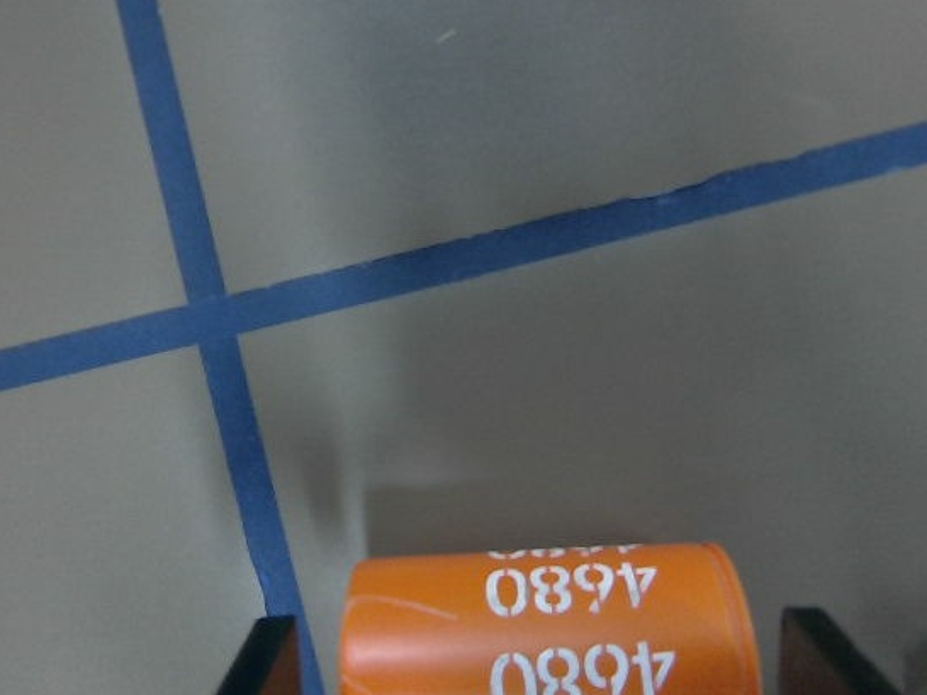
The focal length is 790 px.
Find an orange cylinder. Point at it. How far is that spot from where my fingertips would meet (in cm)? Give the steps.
Where the fingertips would meet: pixel (532, 630), depth ≈ 16.0 cm
Orange cylinder: pixel (589, 649), depth ≈ 15.0 cm
Forward = object depth - fingertip depth = 15.0 - 16.0 = -1.0 cm
Right of the fingertips ≈ 1.0 cm
Down from the fingertips ≈ 0.0 cm
Straight-line distance = √(forward² + right² + down²) = √((-1.0)² + 1.0² + 0.0²) = 1.4 cm
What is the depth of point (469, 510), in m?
0.194
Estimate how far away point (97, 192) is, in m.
0.194
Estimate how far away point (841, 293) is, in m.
0.190
